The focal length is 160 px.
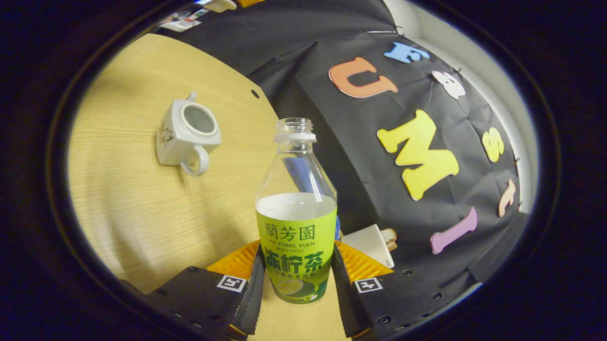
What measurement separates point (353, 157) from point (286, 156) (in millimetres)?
532

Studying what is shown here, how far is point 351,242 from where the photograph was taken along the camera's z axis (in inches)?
18.25

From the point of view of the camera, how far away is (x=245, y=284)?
60 millimetres

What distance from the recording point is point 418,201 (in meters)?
0.494

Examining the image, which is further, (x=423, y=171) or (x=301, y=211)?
(x=423, y=171)

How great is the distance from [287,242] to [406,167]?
0.610m

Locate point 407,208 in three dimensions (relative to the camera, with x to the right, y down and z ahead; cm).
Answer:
(40.8, 16.9, 50.4)

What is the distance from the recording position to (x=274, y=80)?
28.76 inches

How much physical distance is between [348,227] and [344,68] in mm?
872

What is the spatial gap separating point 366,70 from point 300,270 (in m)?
0.930

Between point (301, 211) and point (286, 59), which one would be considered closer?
point (301, 211)

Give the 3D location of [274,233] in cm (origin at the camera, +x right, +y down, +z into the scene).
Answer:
(-1.9, 4.6, 9.3)

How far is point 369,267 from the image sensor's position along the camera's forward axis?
80 millimetres

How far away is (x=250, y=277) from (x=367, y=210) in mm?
569

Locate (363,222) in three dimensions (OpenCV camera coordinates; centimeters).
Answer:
(23.7, 23.1, 55.7)

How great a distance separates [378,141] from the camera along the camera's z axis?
577 millimetres

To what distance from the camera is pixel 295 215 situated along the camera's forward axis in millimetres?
91

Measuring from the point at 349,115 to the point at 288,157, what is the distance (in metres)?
0.614

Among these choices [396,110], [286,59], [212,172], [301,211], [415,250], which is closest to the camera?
[301,211]

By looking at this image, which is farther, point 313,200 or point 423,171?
point 423,171

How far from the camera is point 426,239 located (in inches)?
17.53

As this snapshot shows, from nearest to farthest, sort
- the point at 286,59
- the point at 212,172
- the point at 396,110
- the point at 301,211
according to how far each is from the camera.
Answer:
the point at 301,211
the point at 212,172
the point at 396,110
the point at 286,59

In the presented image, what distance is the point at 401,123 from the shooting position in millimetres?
560
